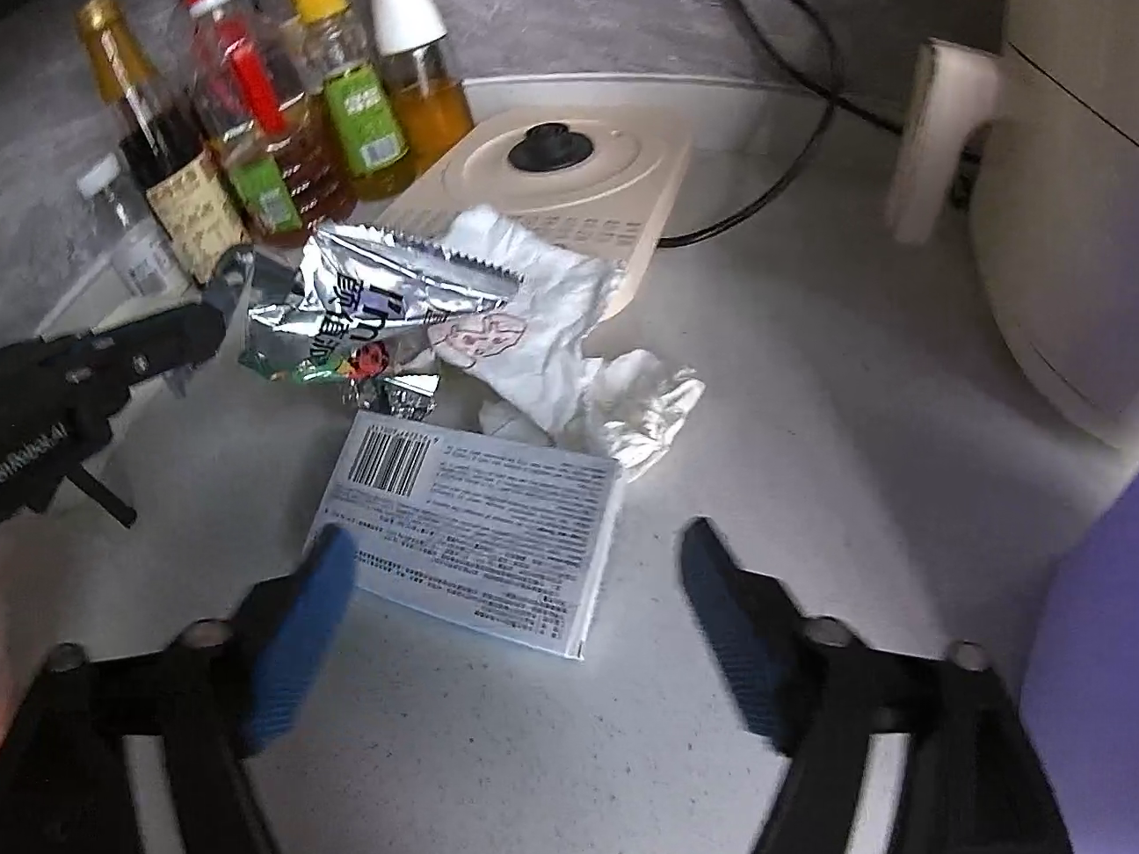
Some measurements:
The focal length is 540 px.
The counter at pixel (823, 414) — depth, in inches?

roughly 7.7 in

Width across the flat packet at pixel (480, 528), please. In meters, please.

roughly 0.063 m

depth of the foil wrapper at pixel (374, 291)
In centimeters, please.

roughly 16.5 cm

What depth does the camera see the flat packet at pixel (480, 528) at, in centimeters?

roughly 16.8 cm

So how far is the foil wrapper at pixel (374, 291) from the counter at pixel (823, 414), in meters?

roughly 0.177 m

